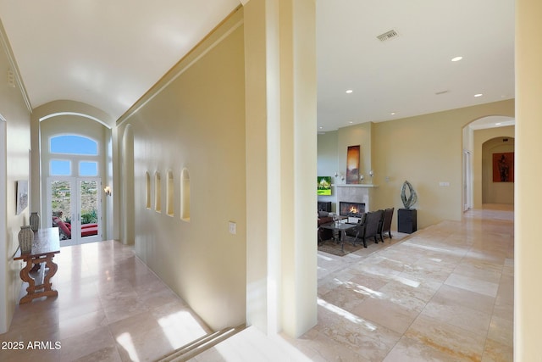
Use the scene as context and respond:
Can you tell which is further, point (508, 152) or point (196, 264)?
point (508, 152)

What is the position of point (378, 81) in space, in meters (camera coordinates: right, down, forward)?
(2.10, -1.95, 4.69)

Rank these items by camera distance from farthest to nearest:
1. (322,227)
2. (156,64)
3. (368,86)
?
(322,227)
(368,86)
(156,64)

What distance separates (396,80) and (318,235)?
4138 mm

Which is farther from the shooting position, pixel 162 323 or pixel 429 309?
pixel 162 323

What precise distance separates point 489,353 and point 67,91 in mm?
8258

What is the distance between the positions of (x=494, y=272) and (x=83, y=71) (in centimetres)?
726

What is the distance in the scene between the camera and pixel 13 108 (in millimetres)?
3428

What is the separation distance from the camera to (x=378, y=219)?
21.6 ft

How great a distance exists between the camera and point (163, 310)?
3.63 meters

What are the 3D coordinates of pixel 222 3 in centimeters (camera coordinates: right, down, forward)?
(-51, -184, 248)

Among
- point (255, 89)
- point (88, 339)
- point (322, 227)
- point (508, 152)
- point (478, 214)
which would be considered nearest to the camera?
point (255, 89)

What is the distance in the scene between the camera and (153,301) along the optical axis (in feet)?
12.8

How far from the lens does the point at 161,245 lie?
4.61 metres

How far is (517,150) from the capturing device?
101 centimetres

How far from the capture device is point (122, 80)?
462 cm

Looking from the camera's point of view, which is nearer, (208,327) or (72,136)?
(208,327)

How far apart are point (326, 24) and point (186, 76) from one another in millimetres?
2072

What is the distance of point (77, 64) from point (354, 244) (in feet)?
23.2

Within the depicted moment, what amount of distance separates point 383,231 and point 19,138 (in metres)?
8.37

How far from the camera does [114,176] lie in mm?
7484

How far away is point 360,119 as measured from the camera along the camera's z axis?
7.88 m

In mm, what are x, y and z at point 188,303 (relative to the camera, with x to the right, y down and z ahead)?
(-1299, 1919, 3758)
